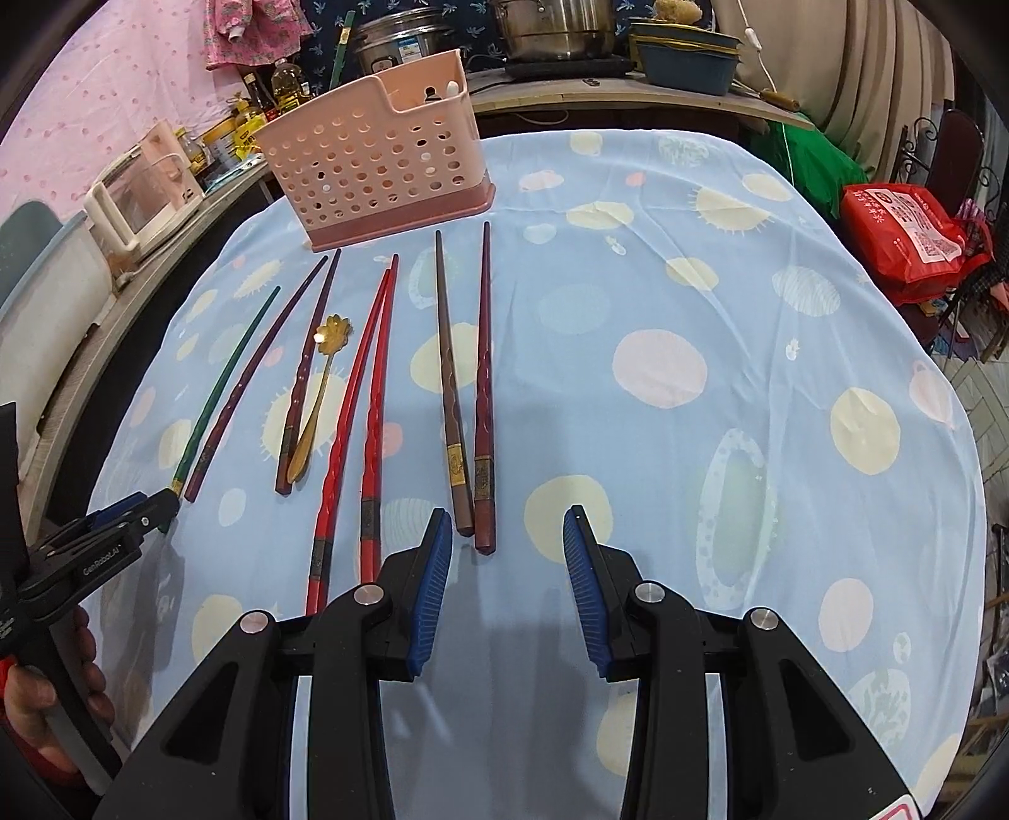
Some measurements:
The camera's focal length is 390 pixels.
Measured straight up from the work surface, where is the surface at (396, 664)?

7 centimeters

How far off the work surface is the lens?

15 centimeters

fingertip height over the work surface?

2 centimeters

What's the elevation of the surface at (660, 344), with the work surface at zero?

0 centimeters

